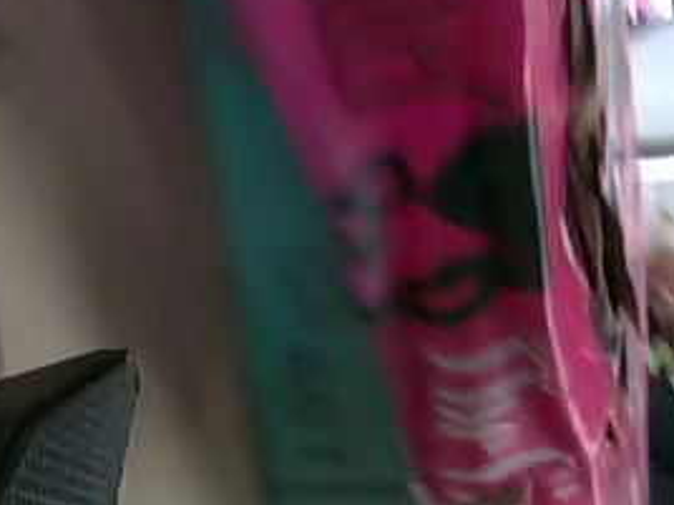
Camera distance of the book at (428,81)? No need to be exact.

Looks like 9 cm.

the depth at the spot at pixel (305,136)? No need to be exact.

Close to 10 cm.

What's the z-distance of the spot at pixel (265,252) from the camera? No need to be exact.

That's 14 cm.

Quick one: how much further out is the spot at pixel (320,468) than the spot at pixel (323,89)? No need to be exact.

Around 6 cm deeper.

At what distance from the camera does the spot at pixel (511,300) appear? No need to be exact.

Somewhere near 10 cm.

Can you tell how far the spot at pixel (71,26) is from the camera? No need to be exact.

Estimated at 11 cm.

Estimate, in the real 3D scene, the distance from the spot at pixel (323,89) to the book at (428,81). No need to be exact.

I get 1 cm.

